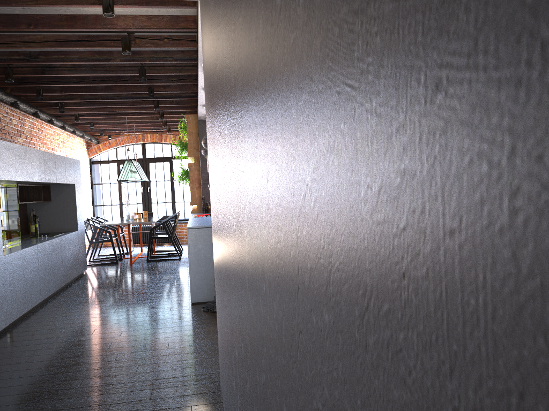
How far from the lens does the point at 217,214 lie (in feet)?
6.36

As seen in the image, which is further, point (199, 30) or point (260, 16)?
point (199, 30)

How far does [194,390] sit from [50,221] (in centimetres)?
524

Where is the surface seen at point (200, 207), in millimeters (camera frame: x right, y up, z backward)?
(-1279, 12, -8190)

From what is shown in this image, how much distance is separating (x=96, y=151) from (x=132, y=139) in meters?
0.95

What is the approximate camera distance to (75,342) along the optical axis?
3990mm

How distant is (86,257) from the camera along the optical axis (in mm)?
7656

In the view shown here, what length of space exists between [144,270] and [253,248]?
721 centimetres

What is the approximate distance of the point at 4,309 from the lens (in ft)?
14.5

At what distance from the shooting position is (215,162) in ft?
6.09

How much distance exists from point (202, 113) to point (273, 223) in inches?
279

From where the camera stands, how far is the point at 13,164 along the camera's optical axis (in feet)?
15.9

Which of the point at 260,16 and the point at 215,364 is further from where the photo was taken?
the point at 215,364

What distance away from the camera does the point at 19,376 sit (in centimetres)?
329

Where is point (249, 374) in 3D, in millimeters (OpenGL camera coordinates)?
(-47, -308, -881)

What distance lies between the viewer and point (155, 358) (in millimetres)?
3512

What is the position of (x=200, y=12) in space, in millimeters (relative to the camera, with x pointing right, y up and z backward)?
(-439, 1168, -2829)

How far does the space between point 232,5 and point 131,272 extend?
281 inches

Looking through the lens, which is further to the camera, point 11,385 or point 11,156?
point 11,156

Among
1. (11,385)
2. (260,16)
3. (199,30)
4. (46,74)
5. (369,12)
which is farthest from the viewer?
(46,74)

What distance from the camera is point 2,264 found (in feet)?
14.6

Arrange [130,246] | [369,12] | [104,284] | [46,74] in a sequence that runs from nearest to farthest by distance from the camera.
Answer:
[369,12], [46,74], [104,284], [130,246]

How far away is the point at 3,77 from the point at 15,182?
1.41 metres
